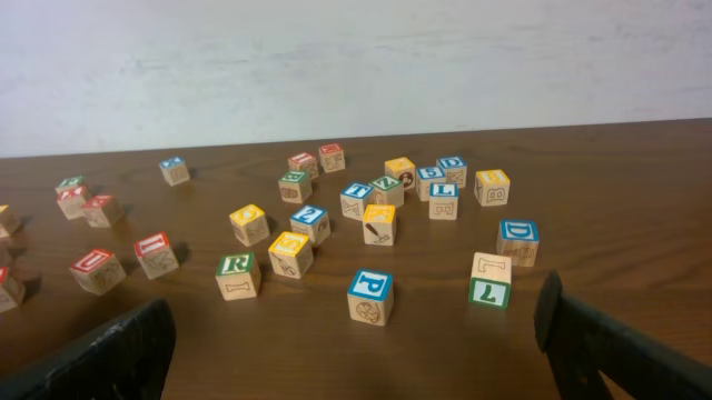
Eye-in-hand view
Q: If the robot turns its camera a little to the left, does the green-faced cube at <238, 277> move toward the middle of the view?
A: yes
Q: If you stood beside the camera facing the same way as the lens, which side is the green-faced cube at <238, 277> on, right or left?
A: left
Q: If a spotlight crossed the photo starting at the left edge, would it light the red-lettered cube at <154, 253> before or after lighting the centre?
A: before
